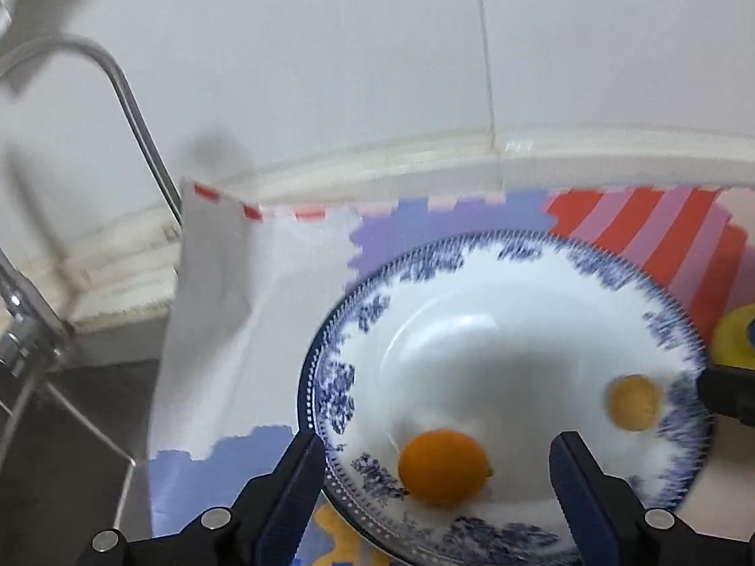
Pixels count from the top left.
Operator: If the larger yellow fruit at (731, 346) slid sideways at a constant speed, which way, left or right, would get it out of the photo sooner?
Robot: Right
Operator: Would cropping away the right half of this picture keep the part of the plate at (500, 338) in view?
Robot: No
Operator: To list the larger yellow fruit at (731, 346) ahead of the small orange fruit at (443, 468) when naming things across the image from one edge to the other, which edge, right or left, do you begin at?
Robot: Right
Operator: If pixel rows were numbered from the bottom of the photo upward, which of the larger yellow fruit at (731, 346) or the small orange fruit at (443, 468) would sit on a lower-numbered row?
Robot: The small orange fruit
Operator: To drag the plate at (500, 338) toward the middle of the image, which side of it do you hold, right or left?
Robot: Left
